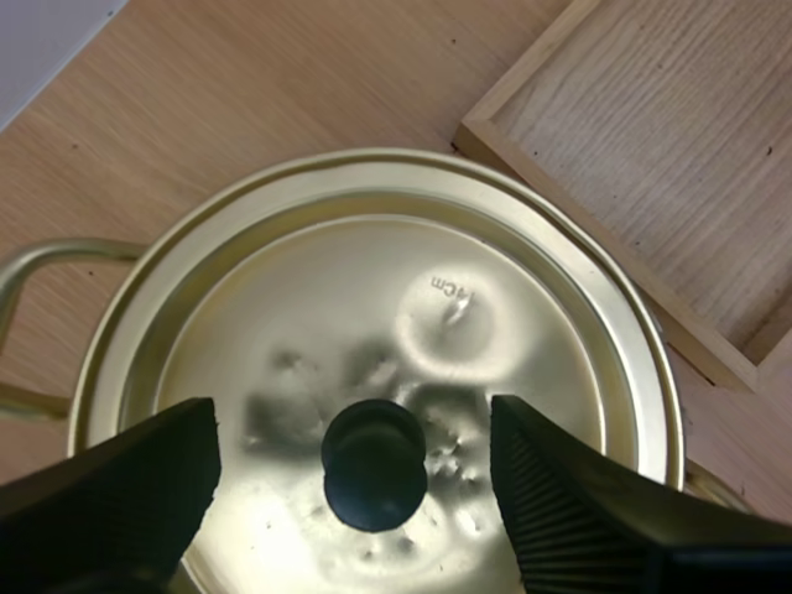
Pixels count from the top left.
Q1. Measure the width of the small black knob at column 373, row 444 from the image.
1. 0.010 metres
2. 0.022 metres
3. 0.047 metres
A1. 2

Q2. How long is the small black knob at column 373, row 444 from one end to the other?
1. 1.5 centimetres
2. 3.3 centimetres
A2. 2

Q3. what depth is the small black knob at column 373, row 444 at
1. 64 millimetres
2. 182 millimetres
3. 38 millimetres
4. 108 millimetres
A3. 4

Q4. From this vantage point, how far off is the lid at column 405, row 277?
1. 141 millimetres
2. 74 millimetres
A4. 1

